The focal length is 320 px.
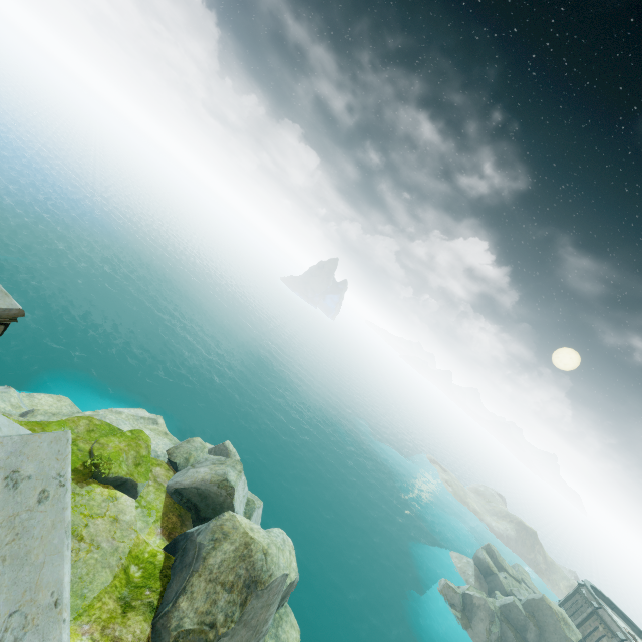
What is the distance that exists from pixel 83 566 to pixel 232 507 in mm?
6906

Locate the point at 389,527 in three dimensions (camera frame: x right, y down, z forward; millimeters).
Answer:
(11927, 35782, 55719)

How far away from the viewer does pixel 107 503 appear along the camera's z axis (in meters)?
13.3

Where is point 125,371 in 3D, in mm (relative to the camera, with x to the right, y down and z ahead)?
(-25528, 6628, 42000)

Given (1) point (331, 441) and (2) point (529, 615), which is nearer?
(2) point (529, 615)

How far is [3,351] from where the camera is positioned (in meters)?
31.4

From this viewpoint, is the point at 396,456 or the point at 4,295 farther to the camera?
the point at 396,456

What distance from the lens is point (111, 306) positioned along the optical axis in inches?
2162

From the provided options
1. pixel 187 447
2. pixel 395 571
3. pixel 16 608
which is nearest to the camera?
pixel 16 608

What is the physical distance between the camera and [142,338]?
166 feet

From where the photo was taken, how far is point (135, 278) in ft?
215

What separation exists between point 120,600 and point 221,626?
11.8ft

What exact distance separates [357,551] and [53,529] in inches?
2451

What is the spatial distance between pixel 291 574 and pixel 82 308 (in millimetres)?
49572

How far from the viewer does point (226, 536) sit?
13.4 meters

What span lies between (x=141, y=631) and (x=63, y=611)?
13.4 meters

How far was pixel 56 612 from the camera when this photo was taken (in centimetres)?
148

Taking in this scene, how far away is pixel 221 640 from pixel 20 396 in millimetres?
20079

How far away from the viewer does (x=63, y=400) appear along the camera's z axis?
76.0 feet

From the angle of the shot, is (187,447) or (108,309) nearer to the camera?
(187,447)

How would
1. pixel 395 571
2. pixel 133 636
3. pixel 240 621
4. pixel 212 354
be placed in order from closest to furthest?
pixel 133 636
pixel 240 621
pixel 395 571
pixel 212 354

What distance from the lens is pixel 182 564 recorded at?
1257 centimetres

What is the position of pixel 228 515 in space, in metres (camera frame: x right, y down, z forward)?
(-4.13, 8.65, 14.30)
